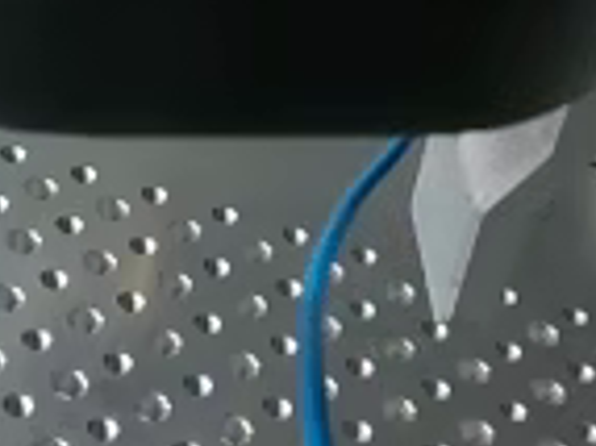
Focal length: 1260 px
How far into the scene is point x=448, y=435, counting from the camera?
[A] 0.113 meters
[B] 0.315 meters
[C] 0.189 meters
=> B
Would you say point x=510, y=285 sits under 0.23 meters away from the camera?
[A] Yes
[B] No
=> B
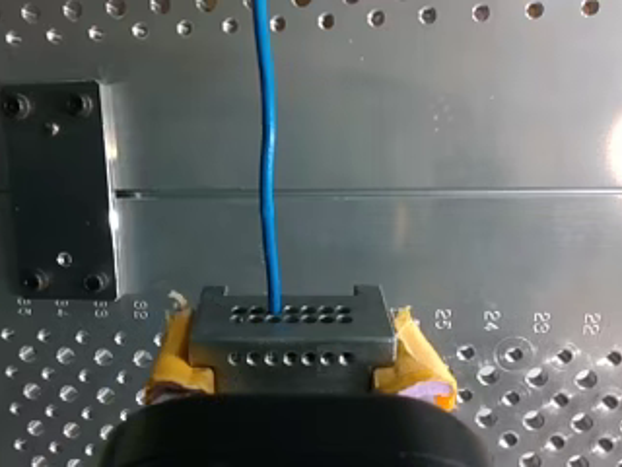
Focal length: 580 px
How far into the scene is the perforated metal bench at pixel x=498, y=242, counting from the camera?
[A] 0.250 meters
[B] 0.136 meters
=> A
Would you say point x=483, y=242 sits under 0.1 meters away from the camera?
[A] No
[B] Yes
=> A
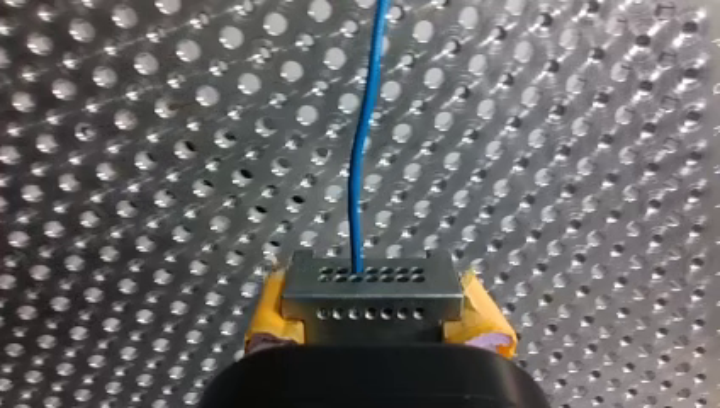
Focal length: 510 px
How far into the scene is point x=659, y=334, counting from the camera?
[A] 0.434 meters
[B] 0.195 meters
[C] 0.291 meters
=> C
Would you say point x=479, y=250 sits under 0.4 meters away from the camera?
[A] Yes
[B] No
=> A
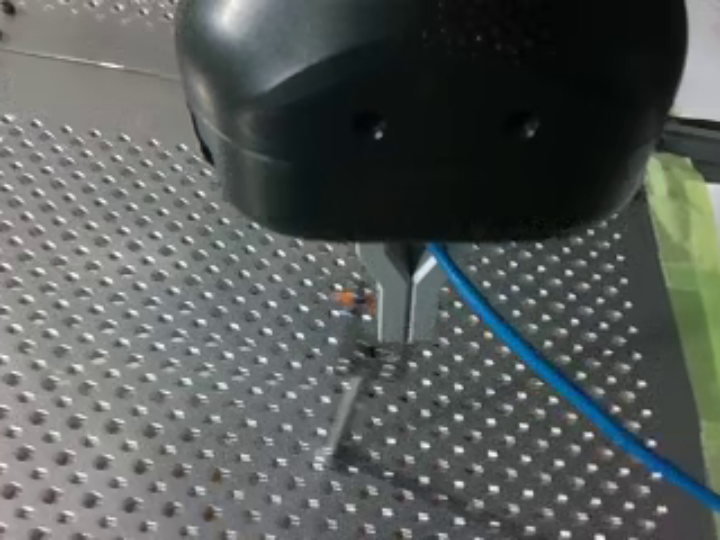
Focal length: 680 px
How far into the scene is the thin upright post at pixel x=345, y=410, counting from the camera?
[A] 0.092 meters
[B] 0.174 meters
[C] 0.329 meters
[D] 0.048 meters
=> C
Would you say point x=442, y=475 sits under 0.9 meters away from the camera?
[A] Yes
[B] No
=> A
